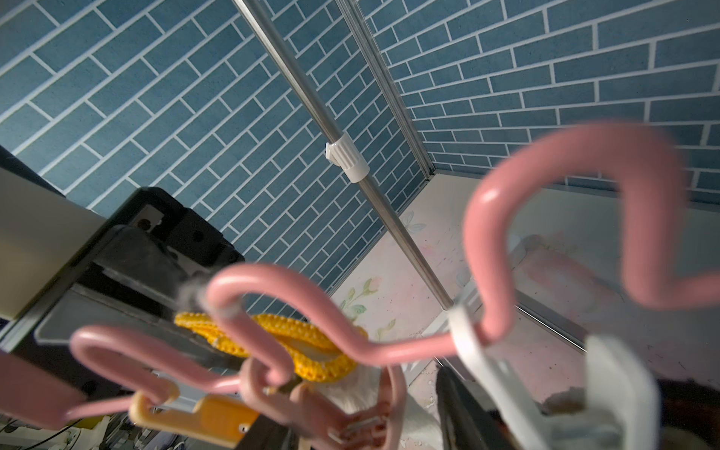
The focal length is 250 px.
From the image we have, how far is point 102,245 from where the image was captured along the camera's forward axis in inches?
4.28

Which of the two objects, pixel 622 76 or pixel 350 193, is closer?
pixel 622 76

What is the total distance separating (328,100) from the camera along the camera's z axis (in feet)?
2.318

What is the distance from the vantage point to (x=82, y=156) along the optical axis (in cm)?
49.5

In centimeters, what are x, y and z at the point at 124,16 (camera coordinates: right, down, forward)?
(-43.1, -35.6, 48.2)

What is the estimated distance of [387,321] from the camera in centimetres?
59.1

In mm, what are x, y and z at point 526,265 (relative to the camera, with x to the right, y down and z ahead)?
(330, 75, 497)

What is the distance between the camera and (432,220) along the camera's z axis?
730 millimetres

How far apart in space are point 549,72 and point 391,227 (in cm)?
39.6

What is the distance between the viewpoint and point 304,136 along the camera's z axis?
2.276ft

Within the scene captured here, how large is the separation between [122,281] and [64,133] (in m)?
0.611

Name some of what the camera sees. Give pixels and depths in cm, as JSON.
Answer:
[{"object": "pink peg", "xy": [311, 403], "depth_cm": 8.0}]

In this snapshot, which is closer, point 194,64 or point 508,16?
point 508,16

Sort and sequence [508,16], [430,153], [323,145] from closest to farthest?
[508,16] → [323,145] → [430,153]

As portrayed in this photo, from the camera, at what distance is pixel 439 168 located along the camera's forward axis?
0.910m

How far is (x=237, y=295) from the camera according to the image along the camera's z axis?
0.061m

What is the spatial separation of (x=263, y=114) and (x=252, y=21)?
17.00 inches

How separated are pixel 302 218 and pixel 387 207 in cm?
45.1
